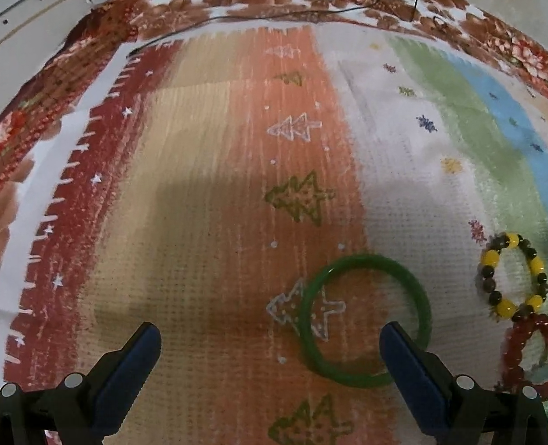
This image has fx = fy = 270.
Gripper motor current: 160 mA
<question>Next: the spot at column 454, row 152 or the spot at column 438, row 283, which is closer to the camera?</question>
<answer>spot at column 438, row 283</answer>
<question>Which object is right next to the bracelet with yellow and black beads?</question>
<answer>A dark red beaded bracelet</answer>
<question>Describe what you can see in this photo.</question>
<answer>A smooth green bangle lies on a cloth with broad colored stripes, decorated with stars, trees and snowflakes. Near the right edge are a yellow and black beaded bracelet and a dark red beaded one. Two black gripper fingers reach in from the bottom, and a brown and white floral fabric shows around the edges.</answer>
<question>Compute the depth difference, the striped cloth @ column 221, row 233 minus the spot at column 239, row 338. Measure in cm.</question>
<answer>3.1</answer>
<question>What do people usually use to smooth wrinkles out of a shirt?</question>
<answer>A clothes iron</answer>
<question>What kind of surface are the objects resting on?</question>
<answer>A striped, patterned cloth</answer>
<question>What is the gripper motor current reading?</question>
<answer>160 mA</answer>
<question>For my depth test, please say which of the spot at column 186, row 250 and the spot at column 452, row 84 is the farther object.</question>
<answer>spot at column 452, row 84</answer>
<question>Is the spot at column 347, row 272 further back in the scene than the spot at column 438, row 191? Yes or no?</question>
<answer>no</answer>
